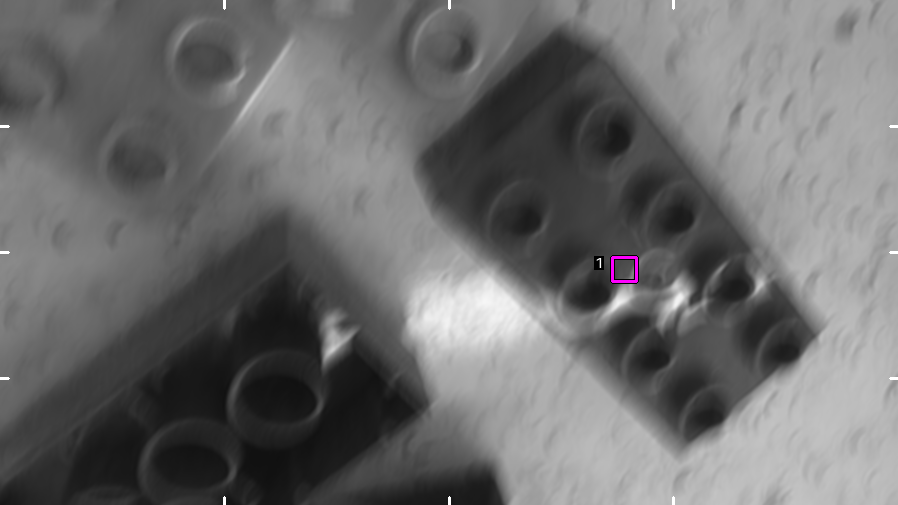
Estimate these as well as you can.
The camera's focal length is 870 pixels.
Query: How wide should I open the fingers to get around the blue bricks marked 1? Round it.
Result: ~0.03 m
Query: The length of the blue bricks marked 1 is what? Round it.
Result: ~0.07 m
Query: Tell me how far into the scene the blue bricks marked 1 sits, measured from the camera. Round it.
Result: ~0.13 m
